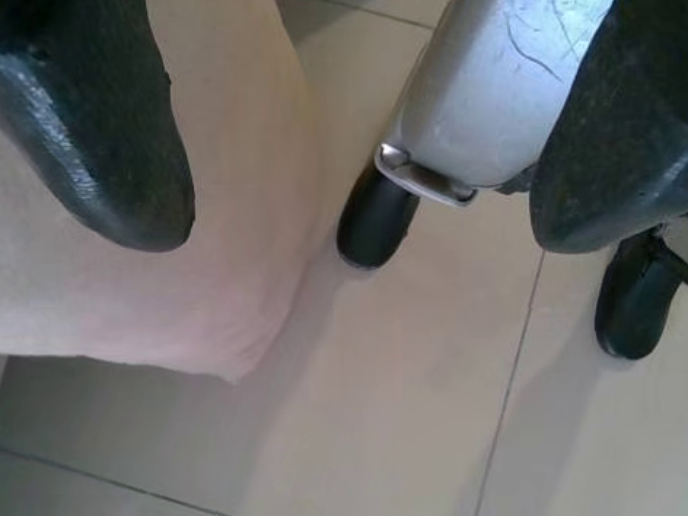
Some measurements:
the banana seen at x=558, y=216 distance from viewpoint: Not in this picture.
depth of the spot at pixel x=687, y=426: 0.65m.
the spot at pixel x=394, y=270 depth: 0.66m.
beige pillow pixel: x=16, y=268
